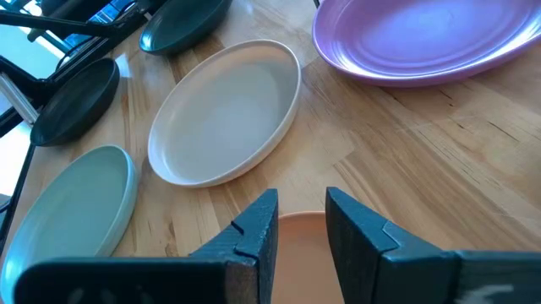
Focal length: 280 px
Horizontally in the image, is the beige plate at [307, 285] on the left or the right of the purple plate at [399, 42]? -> left
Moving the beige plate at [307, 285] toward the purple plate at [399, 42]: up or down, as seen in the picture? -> up
